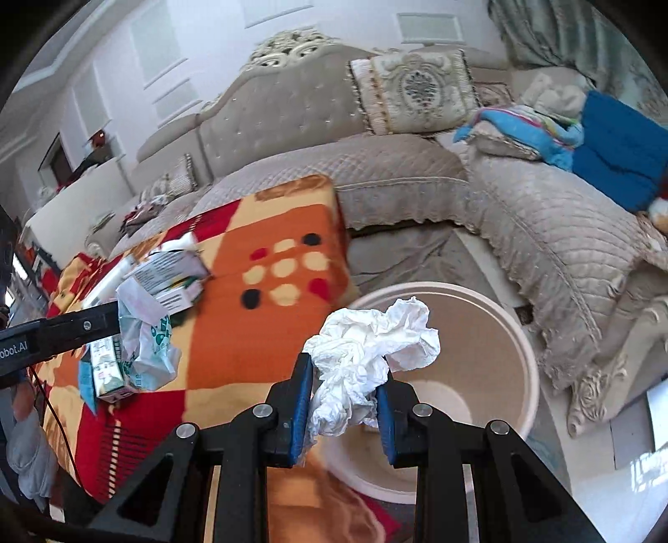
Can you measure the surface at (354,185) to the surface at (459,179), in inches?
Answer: 17.5 in
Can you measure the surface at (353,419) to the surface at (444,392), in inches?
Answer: 16.6 in
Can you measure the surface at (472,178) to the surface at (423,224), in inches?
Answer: 13.3 in
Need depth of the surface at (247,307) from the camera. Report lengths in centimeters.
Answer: 27.4 cm
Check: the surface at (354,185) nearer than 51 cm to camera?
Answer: No
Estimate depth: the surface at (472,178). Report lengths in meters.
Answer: 0.875 m
